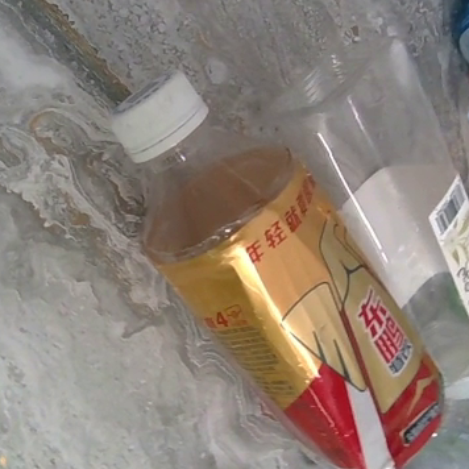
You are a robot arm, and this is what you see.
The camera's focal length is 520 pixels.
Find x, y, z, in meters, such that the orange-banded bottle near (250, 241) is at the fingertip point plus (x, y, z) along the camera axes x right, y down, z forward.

0.007, -0.029, 0.067

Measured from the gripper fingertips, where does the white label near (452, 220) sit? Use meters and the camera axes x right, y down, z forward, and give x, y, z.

0.102, -0.036, 0.140

